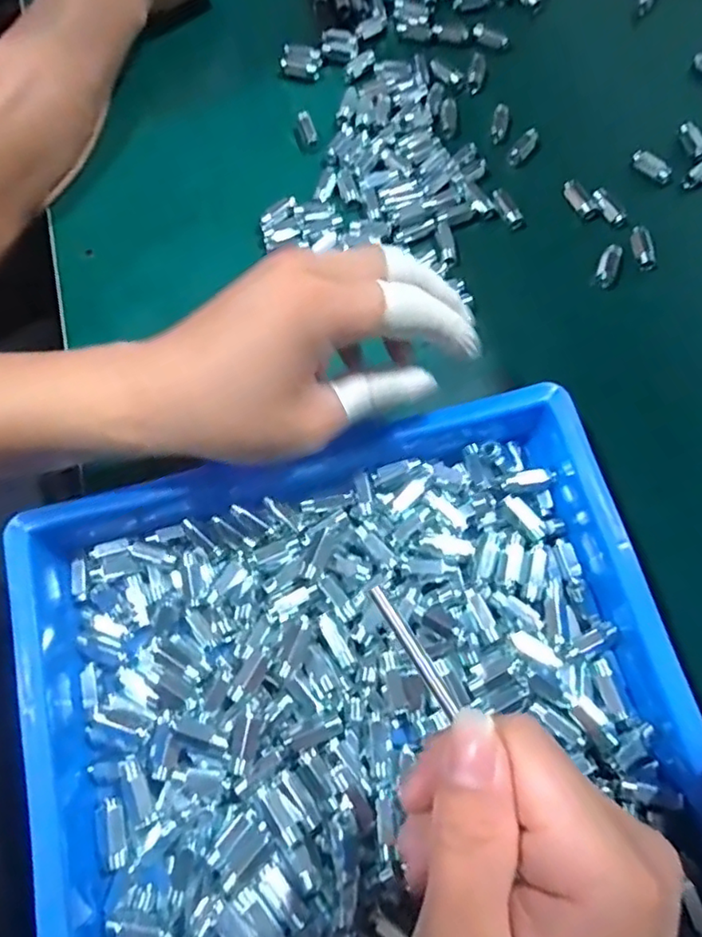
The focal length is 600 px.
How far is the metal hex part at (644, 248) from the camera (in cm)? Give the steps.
Edge pixels: (636, 225), (649, 270)
True span ≈ 3.0 cm
Span in pixels = √((649 - 636)² + (270 - 225)²) = 47 px
Depth = focal length × true span / span in pixels = 600 × 3.0 / 47 = 38.3 cm
